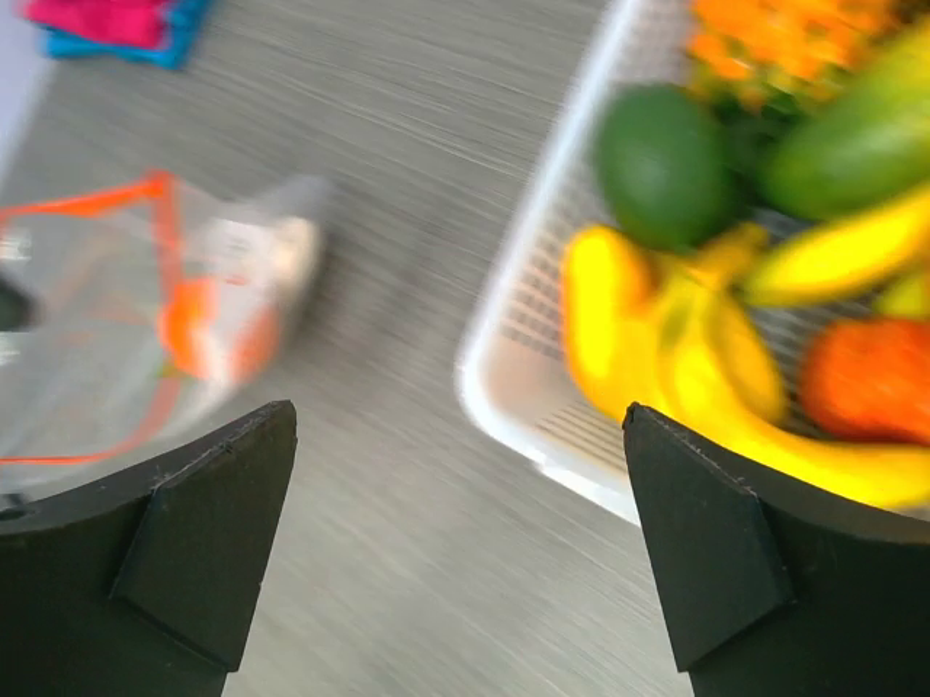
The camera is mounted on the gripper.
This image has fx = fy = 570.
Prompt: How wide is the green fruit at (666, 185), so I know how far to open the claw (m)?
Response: 0.060 m

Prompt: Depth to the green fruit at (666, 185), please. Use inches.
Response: 10.4 in

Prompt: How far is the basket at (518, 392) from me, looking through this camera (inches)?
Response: 12.5 in

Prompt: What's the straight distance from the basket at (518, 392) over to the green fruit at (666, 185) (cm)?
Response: 13.2 cm

